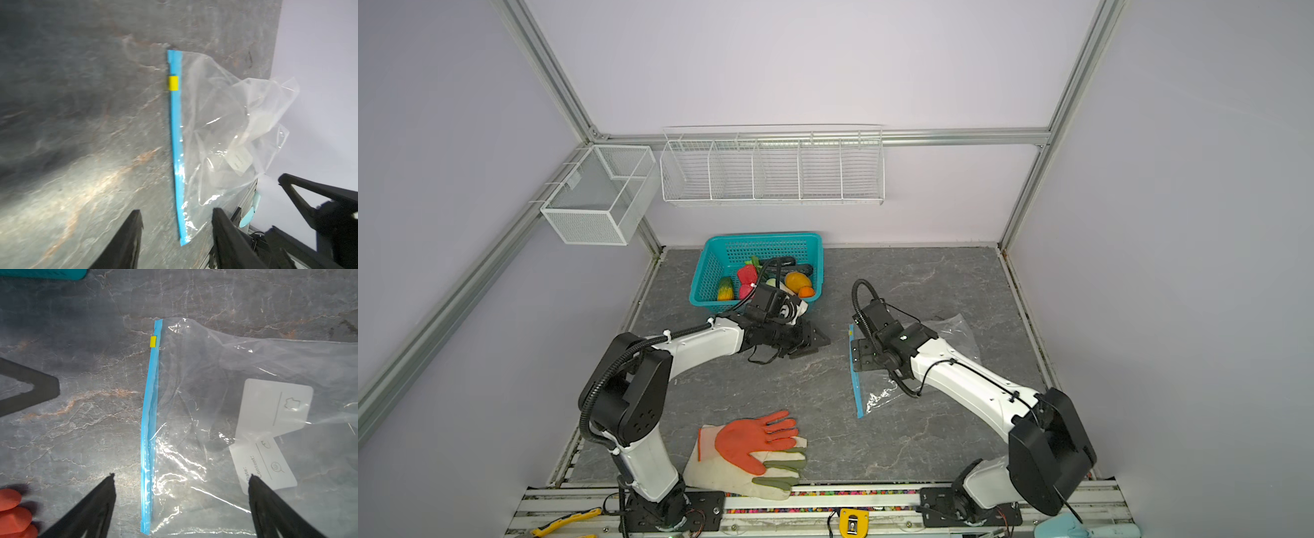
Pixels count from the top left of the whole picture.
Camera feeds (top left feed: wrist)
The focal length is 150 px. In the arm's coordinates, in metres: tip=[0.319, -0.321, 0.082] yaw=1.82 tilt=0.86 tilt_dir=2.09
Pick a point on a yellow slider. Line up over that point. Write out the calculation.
Yellow slider: at (172, 83)
Where the gripper would land: (116, 178)
Error right in the picture ≈ 0.067 m
Error up in the picture ≈ 0.080 m
Picture right, in the arm's axes = (cos(yaw), sin(yaw)) = (cos(1.82), sin(1.82)) = (-0.247, 0.969)
Picture up, in the arm's axes = (-sin(yaw), cos(yaw)) = (-0.969, -0.247)
Move = error right × picture right + error up × picture up = 0.067 × (-0.247, 0.969) + 0.080 × (-0.969, -0.247) = (-0.094, 0.045) m
New position = tip + move = (0.319, -0.321) + (-0.094, 0.045) = (0.225, -0.276) m
Length of the move = √((-0.094)² + 0.045²) = 0.104 m
Lined up to begin with (within 0.02 m)? 0.104 ≥ 0.02, so no
